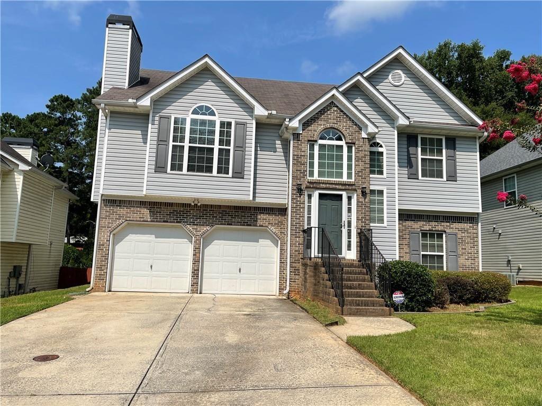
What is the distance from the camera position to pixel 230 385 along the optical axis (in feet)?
16.1

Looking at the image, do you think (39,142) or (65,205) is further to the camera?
(39,142)

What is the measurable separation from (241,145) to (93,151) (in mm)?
26215

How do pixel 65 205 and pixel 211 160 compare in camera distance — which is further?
pixel 65 205

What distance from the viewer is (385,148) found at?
1424 cm

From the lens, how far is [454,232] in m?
14.7

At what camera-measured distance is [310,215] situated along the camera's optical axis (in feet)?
43.0

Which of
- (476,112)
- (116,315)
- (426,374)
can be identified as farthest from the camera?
(476,112)

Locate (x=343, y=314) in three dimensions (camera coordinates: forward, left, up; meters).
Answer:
(9.27, -1.62, -2.51)

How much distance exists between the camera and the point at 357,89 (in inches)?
571

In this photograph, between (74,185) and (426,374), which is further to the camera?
(74,185)

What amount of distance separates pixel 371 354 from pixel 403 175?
9711 mm

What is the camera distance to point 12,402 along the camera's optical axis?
433 centimetres

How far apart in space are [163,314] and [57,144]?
32.1 meters

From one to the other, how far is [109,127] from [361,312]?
32.2 feet

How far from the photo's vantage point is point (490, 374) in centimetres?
520

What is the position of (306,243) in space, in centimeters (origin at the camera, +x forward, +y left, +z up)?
(1277, -111, -127)

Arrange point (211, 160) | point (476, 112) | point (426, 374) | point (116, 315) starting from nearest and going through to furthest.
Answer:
1. point (426, 374)
2. point (116, 315)
3. point (211, 160)
4. point (476, 112)

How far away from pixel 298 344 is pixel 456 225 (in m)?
10.3

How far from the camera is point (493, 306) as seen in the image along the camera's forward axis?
1095 centimetres

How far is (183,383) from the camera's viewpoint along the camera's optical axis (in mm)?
4934

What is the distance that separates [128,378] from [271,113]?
1004cm

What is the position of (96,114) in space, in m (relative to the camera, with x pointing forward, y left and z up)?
(36.03, 15.24, 7.75)
